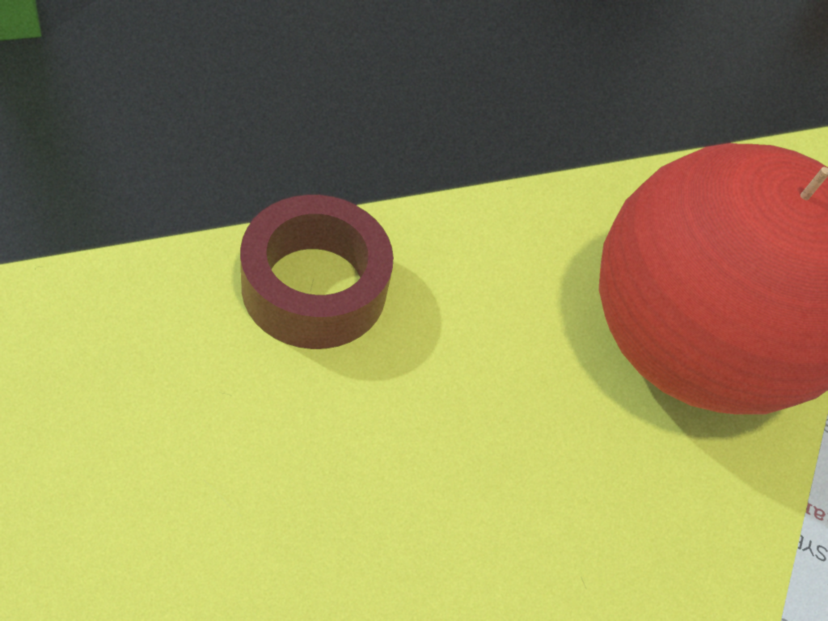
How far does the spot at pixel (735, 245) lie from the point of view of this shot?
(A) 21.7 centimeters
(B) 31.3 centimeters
(A) 21.7 centimeters
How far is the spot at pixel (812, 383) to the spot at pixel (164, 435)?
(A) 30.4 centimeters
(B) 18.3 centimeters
(B) 18.3 centimeters
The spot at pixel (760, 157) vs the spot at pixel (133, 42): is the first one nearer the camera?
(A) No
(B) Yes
(B) Yes
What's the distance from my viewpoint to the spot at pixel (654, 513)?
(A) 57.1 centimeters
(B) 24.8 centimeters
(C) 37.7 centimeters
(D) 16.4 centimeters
(B) 24.8 centimeters
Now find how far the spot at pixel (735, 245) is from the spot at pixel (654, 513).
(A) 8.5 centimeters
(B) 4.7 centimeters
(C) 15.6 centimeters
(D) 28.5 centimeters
(A) 8.5 centimeters
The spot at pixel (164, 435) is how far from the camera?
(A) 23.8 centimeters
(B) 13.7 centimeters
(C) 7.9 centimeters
(A) 23.8 centimeters
